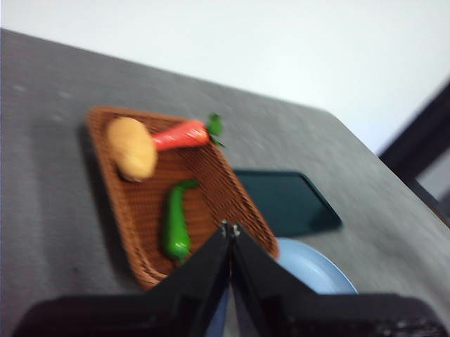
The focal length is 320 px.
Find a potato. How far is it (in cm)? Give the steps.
Pixel: (131, 144)
Opposite edges: (119, 117), (145, 178)
Size in pixels = sqrt((145 - 119)^2 + (178 - 117)^2) = 66 px
Physical size: about 8.9 cm
Depth = focal length * physical size / size in pixels = 320 * 8.9 / 66 = 43.2 cm
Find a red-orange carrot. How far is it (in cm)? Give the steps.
Pixel: (190, 133)
Opposite edges: (176, 125), (184, 146)
Size in pixels = sqrt((184 - 176)^2 + (146 - 125)^2) = 22 px
Physical size: about 3.6 cm
Depth = focal length * physical size / size in pixels = 320 * 3.6 / 22 = 52.4 cm
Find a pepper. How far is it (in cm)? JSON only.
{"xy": [176, 236], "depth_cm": 36.9}
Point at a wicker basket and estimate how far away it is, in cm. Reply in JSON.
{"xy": [221, 198], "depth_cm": 47.1}
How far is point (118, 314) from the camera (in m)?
0.053
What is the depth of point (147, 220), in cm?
40.4
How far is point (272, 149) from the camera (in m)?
0.755
